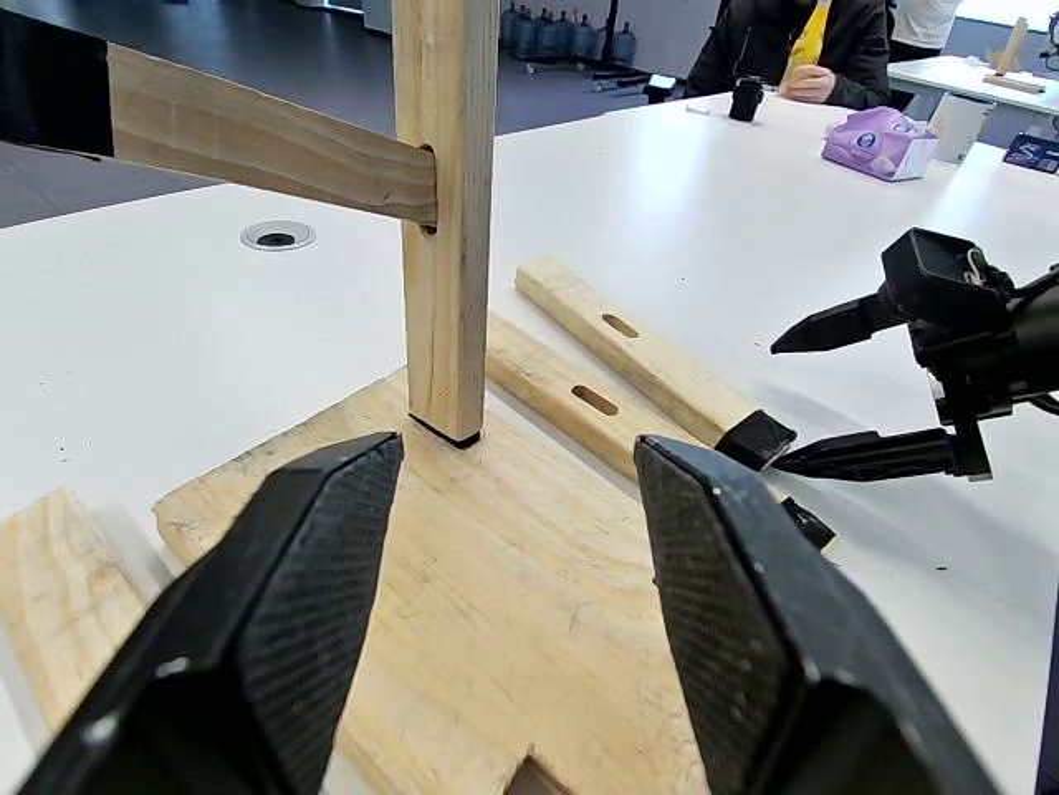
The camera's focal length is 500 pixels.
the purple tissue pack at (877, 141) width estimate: 96 mm
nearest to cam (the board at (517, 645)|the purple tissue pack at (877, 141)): The board
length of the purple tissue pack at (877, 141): 141 mm
